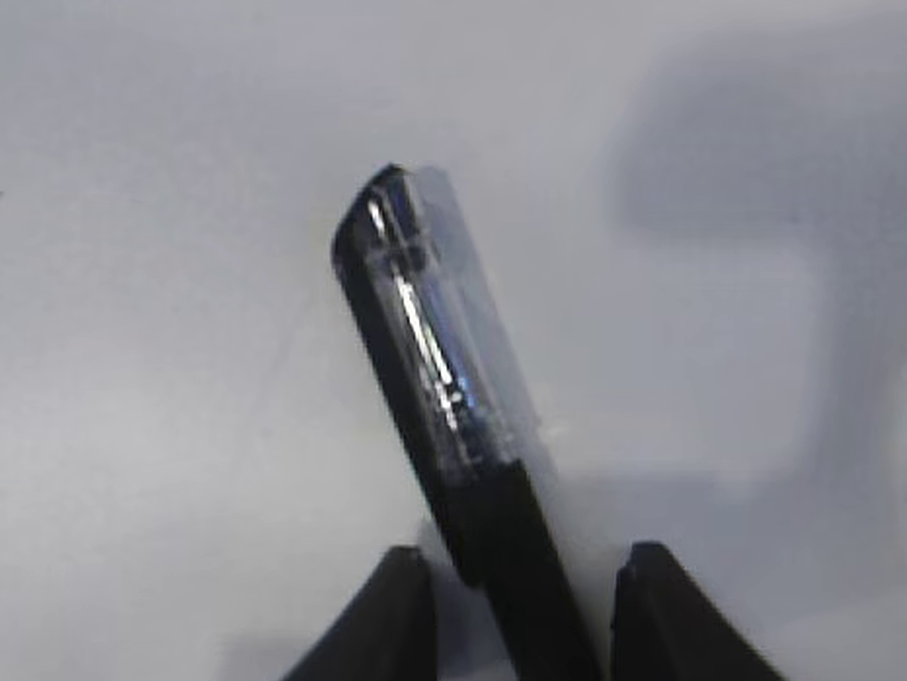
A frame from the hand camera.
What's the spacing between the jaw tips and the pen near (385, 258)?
0.044 meters
